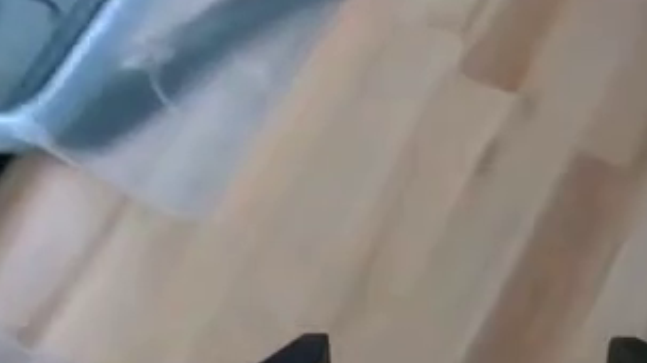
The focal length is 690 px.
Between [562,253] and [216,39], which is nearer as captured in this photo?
[562,253]

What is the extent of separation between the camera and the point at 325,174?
0.406 metres

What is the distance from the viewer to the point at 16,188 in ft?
1.534

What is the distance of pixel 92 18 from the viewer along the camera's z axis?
500 mm

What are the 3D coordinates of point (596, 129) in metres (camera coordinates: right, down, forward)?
(0.150, -0.029, 0.370)

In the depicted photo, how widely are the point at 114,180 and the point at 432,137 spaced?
0.657 ft

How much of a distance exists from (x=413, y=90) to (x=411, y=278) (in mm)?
117

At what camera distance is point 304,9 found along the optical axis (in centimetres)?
46.4

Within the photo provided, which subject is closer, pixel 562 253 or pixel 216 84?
pixel 562 253

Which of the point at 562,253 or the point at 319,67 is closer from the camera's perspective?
the point at 562,253

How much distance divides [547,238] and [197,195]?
0.206 meters

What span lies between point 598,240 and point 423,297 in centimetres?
9.6

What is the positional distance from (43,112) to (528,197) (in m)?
0.234

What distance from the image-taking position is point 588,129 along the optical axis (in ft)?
1.219

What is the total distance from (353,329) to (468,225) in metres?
0.084

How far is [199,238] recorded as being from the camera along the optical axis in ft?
1.352

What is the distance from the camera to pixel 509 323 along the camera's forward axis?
338 mm

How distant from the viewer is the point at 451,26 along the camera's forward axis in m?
0.426

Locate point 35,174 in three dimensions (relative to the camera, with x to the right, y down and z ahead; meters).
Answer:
(-0.183, -0.003, 0.469)

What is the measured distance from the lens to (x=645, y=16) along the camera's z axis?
39.1cm

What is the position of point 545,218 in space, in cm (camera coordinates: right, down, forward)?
(11.8, 2.0, 35.7)
